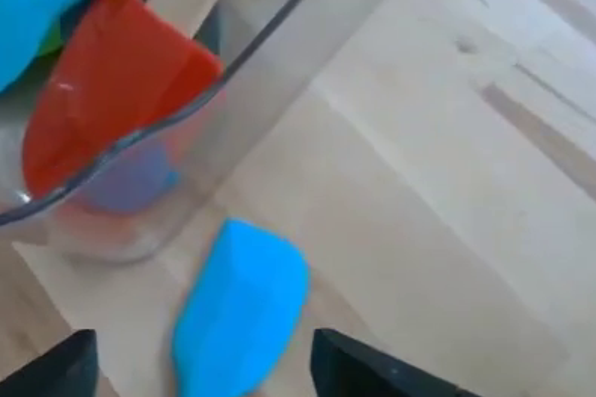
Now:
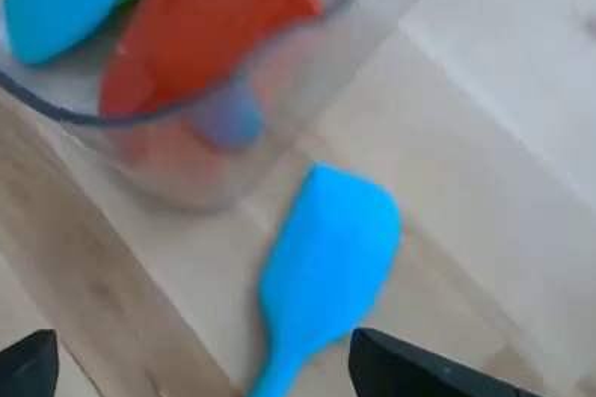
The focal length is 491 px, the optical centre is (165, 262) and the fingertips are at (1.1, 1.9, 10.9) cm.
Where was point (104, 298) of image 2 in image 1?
[23, 345]
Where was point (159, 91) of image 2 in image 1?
[75, 153]
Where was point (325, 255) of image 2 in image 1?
[235, 309]
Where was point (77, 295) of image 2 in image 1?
out of view
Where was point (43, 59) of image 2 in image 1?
out of view
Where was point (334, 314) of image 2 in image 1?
[243, 366]
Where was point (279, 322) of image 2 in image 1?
[191, 374]
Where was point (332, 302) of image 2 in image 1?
[242, 354]
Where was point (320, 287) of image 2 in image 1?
[230, 340]
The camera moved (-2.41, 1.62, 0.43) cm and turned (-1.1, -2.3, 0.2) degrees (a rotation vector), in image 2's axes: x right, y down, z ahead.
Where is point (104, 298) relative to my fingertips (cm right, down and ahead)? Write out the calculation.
Match in image 1: (23, 345)
Lens distortion: small
Without the rotation = (23, 345) rotated by (1.1, 2.3, -0.2) degrees = (45, 335)
Disparity in x = 45 - 104 = -59 px
Pixels from centre = 45 - 165 = -120 px
Depth = (focal length * move right - pixels from centre * move ahead) / disparity = (491 * (-2.41) - (-120) * 0.43) / (-59) = (-1183.31 - (-51.6)) / (-59) = -1131.71 / (-59) = 19.2 cm
Right of the camera = (x - centre x) * depth / focal length = (104 - 165) * 19.2 / 491 = -2.4 cm
Down from the camera = (y - centre y) * depth / focal length = (298 - 262) * 19.2 / 491 = 1.4 cm
From the fingertips = (right, down, depth) - fingertips = (-2.4, 1.4, 19.2) - (1.1, 1.9, 10.9) = (-3.5, -0.5, 8.3) cm
Between the fingers? no
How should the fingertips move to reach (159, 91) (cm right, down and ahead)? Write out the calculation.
Match in image 1: (75, 153)
Lens distortion: small
Without the rotation = (75, 153) rotated by (1.1, 2.3, -0.2) degrees = (94, 144)
Disparity in x = 94 - 159 = -65 px
Pixels from centre = 94 - 165 = -71 px
Depth = (focal length * move right - pixels from centre * move ahead) / disparity = (491 * (-2.41) - (-71) * 0.43) / (-65) = (-1183.31 - (-30.53)) / (-65) = -1152.78 / (-65) = 17.7 cm
Right of the camera = (x - centre x) * depth / focal length = (159 - 165) * 17.7 / 491 = -0.2 cm
Down from the camera = (y - centre y) * depth / focal length = (91 - 262) * 17.7 / 491 = -6.2 cm
From the fingertips = (right, down, depth) - fingertips = (-0.2, -6.2, 17.7) - (1.1, 1.9, 10.9) = (-1.3, -8.1, 6.8) cm
Between the fingers? no
